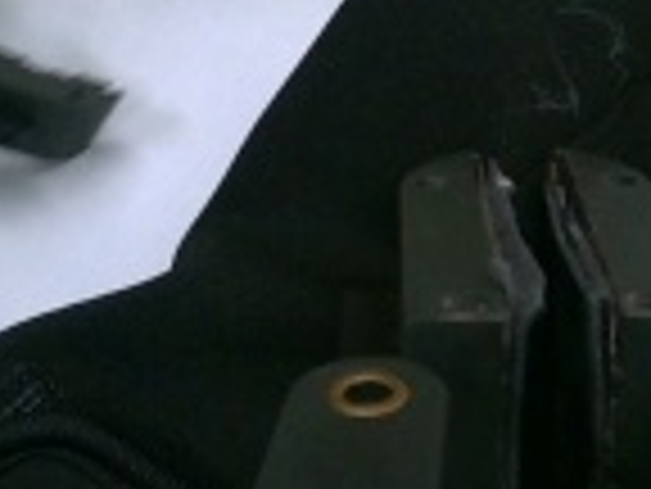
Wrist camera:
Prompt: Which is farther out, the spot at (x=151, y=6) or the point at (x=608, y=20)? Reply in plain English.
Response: The spot at (x=151, y=6), it's more distant.

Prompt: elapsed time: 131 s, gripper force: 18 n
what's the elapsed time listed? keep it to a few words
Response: 131 s

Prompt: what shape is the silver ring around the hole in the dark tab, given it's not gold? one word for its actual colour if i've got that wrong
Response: gold

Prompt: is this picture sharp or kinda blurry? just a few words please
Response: pretty blurry and soft

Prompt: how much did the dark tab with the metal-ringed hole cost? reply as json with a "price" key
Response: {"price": "can't tell from the photo"}

